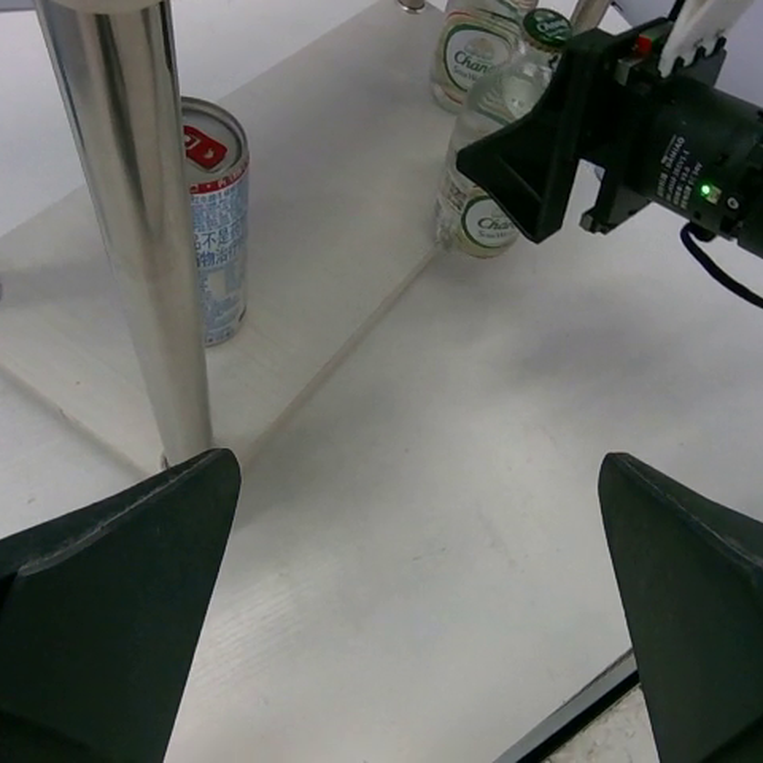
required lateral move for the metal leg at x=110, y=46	left
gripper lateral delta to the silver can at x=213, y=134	left by 3.6 inches
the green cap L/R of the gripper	right
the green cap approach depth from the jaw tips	9.6 inches
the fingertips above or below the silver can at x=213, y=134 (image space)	below
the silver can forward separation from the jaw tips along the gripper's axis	6.6 inches
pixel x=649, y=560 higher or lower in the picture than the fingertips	lower
